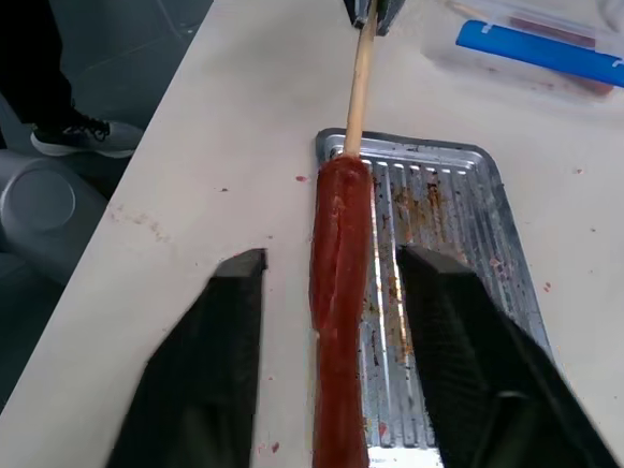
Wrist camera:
depth reading for the spot at (406, 190) ... 11.4 in
range to the spot at (398, 105) ... 13.0 in
the spot at (520, 171) depth (from camera) ... 12.8 in
